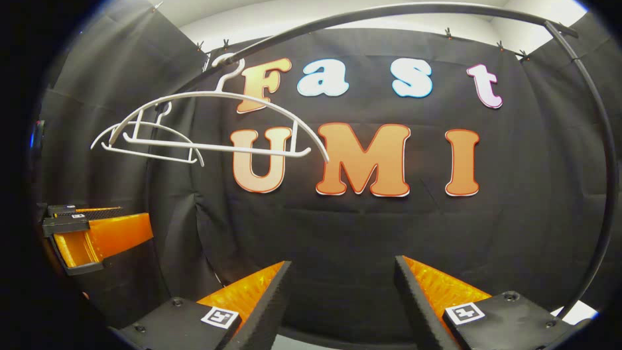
Prompt: What's the distance to the surface at (417,32) from the camera position?
[A] 83.3 centimetres [B] 299.6 centimetres [C] 157.9 centimetres
Response: A

Prompt: Where along the depth axis is the surface at (178,71), counting from the camera?
[A] 220.5 centimetres [B] 145.1 centimetres [C] 95.5 centimetres
Response: C

Prompt: i need the depth for the surface at (365,295)
[A] 260.4 centimetres [B] 148.3 centimetres [C] 48.1 centimetres [D] 84.4 centimetres
Response: D

Prompt: Quick one: depth of the surface at (520,177)?
[A] 29.2 centimetres [B] 64.3 centimetres
Response: B

Prompt: Compute the depth of the surface at (338,130) in camera coordinates.
[A] 51.5 centimetres [B] 87.9 centimetres
Response: B

Prompt: Estimate, in the real 3D scene, the distance from the surface at (506,185) to the surface at (417,32).
[A] 59.2 centimetres [B] 106.2 centimetres [C] 33.0 centimetres [D] 190.6 centimetres
Response: B

Prompt: How far would I have to move to get from the surface at (520,177) to the surface at (178,71) in a straight line?
[A] 200.4 centimetres [B] 313.7 centimetres [C] 128.0 centimetres
Response: A

